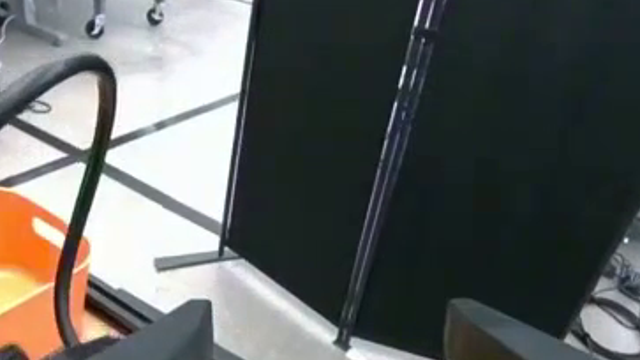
Seen from the camera, which is farther off, the surface at [263, 339] or the surface at [371, 90]?
=> The surface at [263, 339] is further away.
Depth of the surface at [348, 161] from the viewer?
=> 144 centimeters.
Estimate the distance that separates the surface at [455, 255] and the surface at [371, 90].
=> approx 45 centimeters
The surface at [455, 255] vs the surface at [166, 302]: is the first one farther from the camera? (yes/no)
=> No.
Can you estimate how far the surface at [263, 339] is from the surface at [166, 302]?
=> Best guess: 31 centimeters.
